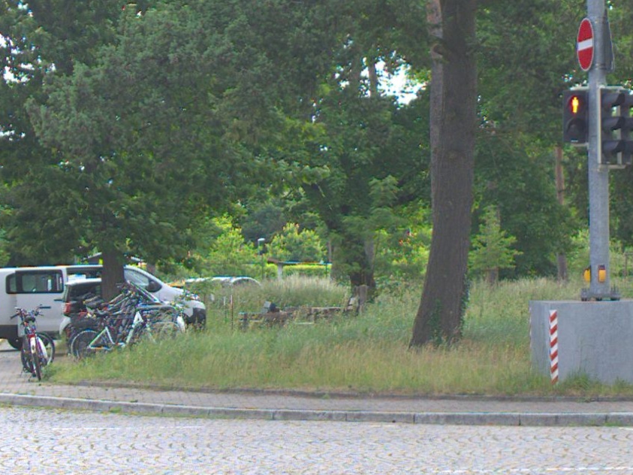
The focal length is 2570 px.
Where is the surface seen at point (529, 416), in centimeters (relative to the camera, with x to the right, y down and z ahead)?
(222, 186, 2704)

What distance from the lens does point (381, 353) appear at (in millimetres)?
34693

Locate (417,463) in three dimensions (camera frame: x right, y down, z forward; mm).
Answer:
(805, 1783, 20487)

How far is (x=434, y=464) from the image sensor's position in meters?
20.5

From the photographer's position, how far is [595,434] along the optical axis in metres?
24.0

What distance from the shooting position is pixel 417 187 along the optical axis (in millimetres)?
68458

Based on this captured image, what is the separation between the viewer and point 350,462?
2057 centimetres

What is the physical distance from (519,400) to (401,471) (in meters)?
9.31

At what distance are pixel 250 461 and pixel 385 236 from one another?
4896cm

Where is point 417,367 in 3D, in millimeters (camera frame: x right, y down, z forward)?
(1213, 1562, 31080)

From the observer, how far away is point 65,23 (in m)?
50.0

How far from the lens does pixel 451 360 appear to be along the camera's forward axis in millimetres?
31159

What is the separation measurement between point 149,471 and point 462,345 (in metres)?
17.4

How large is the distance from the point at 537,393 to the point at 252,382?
4368 mm

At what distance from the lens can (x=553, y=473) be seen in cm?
1945

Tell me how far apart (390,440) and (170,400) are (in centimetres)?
800

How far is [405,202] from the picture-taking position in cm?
6865

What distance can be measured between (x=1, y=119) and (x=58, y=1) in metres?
2.60
